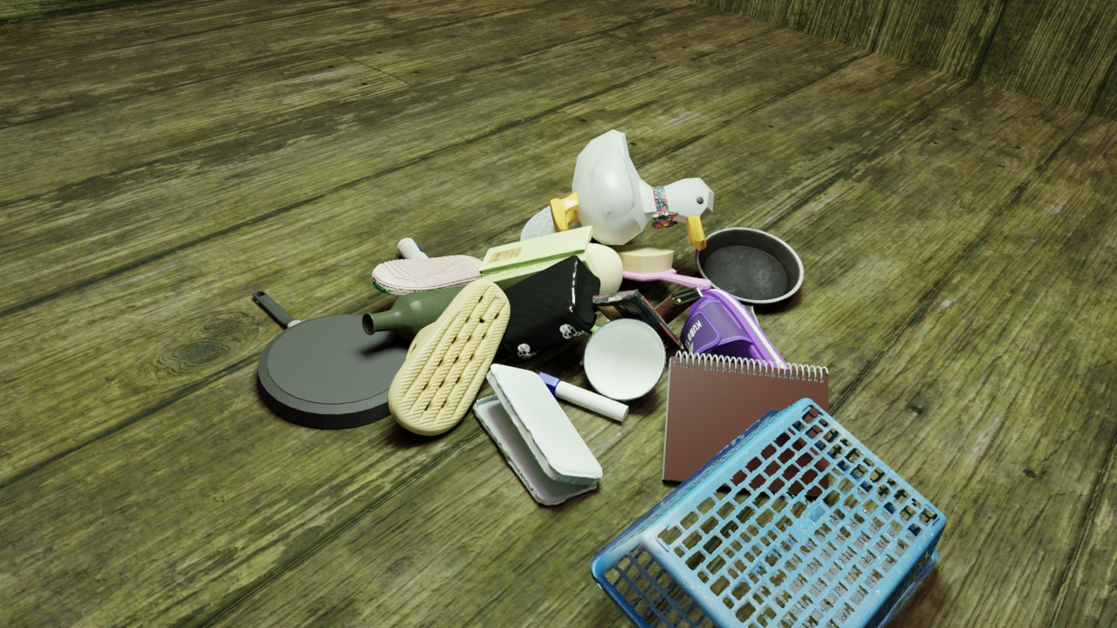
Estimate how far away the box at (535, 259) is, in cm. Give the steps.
Edges: (479, 267), (591, 239)
Actual span across the view ≈ 18.1 cm
Span in pixels = √((591 - 479)² + (267 - 239)²) = 115 px
Focal length ≈ 800 px
Depth = focal length × actual span / span in pixels = 800 × 18.1 / 115 = 125.9 cm
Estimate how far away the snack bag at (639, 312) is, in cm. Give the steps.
Edges: (592, 300), (682, 349)
Actual span across the view ≈ 14.9 cm
Span in pixels = √((682 - 592)² + (349 - 300)²) = 102 px
Depth = focal length × actual span / span in pixels = 800 × 14.9 / 102 = 116.9 cm
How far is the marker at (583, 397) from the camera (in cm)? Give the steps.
Edges: (539, 377), (628, 412)
Actual span across the view ≈ 13.2 cm
Span in pixels = √((628 - 539)² + (412 - 377)²) = 96 px
Depth = focal length × actual span / span in pixels = 800 × 13.2 / 96 = 110.0 cm
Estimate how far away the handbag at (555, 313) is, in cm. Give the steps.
Edges: (583, 262), (499, 357)
Actual span across the view ≈ 18.9 cm
Span in pixels = √((583 - 499)² + (357 - 262)²) = 127 px
Depth = focal length × actual span / span in pixels = 800 × 18.9 / 127 = 119.1 cm
